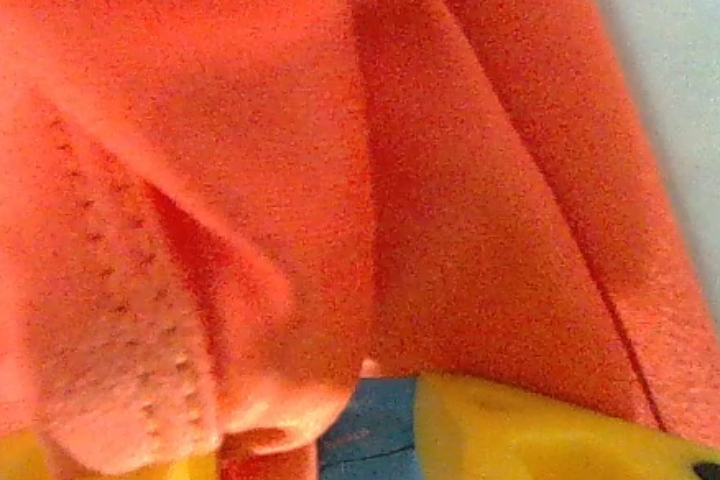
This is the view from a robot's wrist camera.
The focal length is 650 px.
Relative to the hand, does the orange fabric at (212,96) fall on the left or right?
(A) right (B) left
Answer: B
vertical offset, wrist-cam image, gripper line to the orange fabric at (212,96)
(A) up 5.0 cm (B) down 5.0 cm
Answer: A
